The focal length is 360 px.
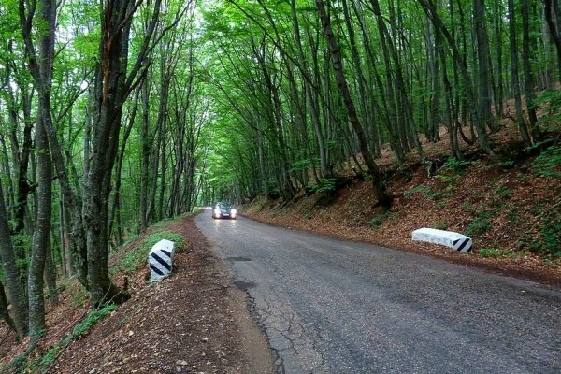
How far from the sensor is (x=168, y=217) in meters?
29.3

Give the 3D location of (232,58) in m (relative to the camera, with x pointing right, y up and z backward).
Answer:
(-2.91, 7.77, -22.02)

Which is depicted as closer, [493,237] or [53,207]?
[493,237]

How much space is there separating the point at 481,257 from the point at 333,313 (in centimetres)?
495

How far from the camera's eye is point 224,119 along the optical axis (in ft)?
94.6

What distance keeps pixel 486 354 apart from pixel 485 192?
8.03 m

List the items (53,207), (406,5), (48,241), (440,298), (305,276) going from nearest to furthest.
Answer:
(440,298) → (305,276) → (48,241) → (406,5) → (53,207)

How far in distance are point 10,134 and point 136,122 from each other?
12016 mm

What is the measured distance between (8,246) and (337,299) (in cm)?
779

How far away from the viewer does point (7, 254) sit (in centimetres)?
845

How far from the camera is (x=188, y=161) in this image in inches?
1276

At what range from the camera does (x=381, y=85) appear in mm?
14445

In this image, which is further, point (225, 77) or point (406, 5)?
point (225, 77)

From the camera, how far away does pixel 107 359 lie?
413 cm

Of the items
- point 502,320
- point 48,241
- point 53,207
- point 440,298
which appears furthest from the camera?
point 53,207

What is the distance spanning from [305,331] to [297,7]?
50.0ft

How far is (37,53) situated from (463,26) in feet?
39.4

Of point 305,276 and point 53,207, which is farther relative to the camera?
point 53,207

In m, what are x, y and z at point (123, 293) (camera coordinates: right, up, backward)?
(-2.94, -1.99, -6.83)

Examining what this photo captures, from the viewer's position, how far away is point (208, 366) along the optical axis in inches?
139

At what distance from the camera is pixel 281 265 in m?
8.08

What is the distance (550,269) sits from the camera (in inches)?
264

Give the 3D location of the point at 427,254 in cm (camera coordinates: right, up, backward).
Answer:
(345, -159, -852)
